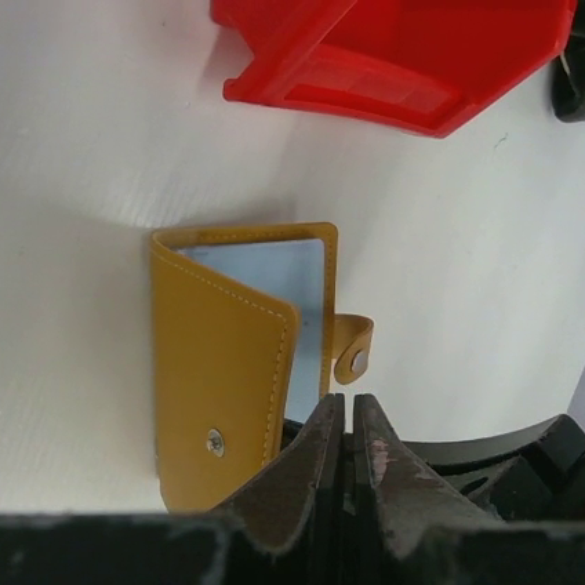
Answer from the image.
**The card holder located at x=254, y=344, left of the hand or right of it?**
Left.

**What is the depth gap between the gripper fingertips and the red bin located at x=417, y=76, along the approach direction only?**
13.1 centimeters.

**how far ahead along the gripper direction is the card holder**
2.2 centimeters.

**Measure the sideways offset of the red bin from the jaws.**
Right 2.5 centimeters.

